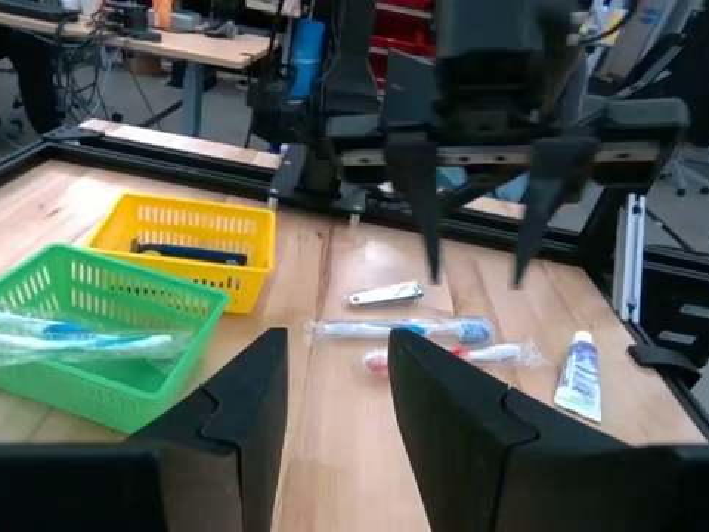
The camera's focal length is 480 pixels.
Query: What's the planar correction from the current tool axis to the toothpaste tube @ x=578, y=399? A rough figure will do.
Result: 9 inches to the right; 7 inches down
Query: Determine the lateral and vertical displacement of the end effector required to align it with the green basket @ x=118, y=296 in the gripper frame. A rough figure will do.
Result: 6 inches to the left; 4 inches down
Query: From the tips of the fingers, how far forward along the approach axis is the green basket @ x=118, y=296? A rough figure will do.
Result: 10 inches
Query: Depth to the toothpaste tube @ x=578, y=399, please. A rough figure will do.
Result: 16 inches
